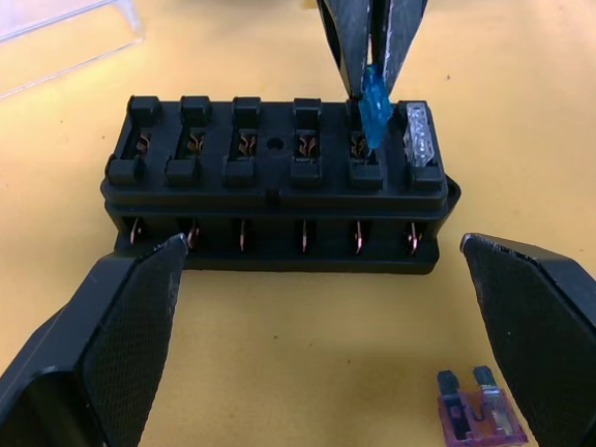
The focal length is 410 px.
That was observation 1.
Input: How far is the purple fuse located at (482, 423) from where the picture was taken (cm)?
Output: approximately 9.4 centimetres
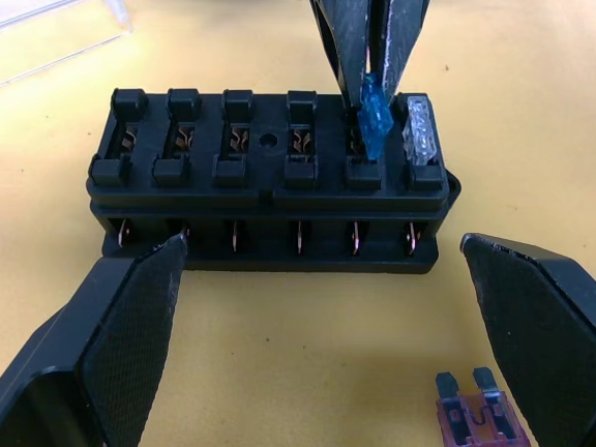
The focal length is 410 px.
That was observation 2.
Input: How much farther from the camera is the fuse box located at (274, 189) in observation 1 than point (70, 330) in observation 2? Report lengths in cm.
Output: 4.4 centimetres
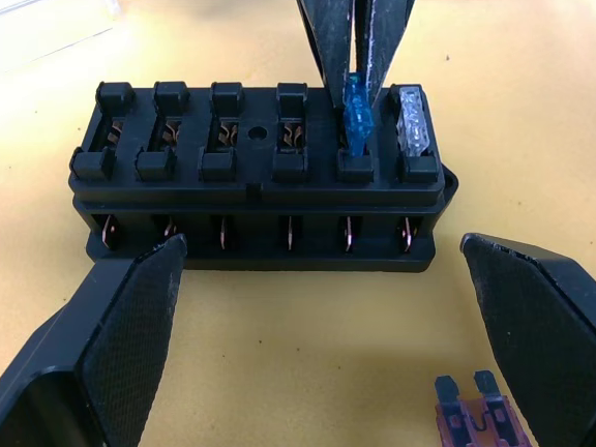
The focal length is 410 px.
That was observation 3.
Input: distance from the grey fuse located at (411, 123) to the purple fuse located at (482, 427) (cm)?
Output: approximately 6.7 centimetres
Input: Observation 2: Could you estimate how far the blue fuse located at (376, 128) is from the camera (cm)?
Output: approximately 9.3 centimetres
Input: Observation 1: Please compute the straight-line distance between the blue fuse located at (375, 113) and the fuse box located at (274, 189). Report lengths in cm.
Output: approximately 3.0 centimetres
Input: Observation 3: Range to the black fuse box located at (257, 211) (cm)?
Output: approximately 9.7 centimetres
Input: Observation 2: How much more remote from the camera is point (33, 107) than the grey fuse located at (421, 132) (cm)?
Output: approximately 5.0 centimetres
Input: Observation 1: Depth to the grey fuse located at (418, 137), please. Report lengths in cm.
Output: approximately 10.6 centimetres
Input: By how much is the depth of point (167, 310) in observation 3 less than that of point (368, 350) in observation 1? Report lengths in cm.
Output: 2.1 centimetres
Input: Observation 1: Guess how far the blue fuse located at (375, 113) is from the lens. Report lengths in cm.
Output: approximately 9.7 centimetres
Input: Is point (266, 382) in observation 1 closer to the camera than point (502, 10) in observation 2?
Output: yes
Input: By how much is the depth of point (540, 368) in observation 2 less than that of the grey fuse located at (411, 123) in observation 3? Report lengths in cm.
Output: 2.2 centimetres
